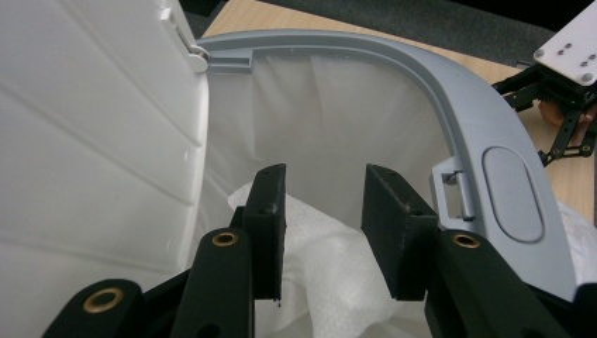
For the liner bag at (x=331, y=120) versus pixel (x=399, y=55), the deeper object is the liner bag at (x=331, y=120).
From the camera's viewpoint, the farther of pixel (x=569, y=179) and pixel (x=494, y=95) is pixel (x=569, y=179).
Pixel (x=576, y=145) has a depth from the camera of 308 mm.
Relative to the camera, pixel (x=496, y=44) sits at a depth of 1418 mm.
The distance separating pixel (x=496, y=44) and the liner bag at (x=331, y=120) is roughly 1607 mm.
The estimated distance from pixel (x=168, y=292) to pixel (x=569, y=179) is 496 mm.
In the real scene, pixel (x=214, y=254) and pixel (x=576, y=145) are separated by 389 mm, point to point.
